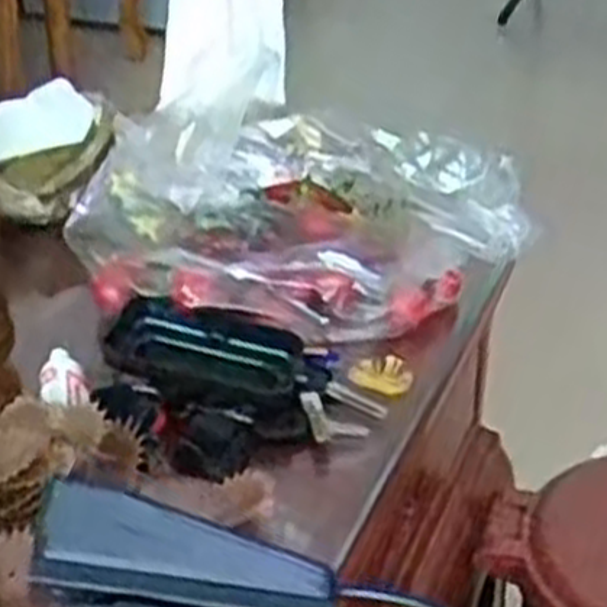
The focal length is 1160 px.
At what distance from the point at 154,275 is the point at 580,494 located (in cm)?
40.6

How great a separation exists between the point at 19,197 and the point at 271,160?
18.7 cm

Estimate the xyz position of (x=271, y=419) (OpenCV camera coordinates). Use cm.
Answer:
(-1.8, 6.4, 64.1)

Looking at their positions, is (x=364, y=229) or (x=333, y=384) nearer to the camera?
(x=333, y=384)

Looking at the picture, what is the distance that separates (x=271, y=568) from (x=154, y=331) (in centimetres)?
42.6

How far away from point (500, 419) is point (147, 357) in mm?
2212

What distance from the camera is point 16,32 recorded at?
2613 millimetres

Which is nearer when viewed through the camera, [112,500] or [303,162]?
[112,500]

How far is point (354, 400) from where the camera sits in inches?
26.42

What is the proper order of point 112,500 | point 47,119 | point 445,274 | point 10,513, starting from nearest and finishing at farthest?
1. point 112,500
2. point 10,513
3. point 445,274
4. point 47,119

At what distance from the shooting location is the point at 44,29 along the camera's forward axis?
2701 millimetres

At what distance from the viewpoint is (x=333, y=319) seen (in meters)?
0.704

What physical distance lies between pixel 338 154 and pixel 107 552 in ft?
1.851

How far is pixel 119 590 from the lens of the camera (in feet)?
0.824

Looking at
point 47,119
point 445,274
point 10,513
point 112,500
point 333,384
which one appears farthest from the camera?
point 47,119

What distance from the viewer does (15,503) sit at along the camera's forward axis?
539mm

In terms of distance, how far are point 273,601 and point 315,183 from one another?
544 millimetres

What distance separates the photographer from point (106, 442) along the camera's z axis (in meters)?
0.578

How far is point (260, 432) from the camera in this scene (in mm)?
638

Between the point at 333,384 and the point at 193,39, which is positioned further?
the point at 193,39

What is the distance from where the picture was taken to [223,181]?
2.547ft

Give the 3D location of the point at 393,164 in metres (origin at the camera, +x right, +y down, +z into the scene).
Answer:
(0.059, -0.091, 0.774)

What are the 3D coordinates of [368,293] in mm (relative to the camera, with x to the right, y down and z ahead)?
(39, -6, 699)
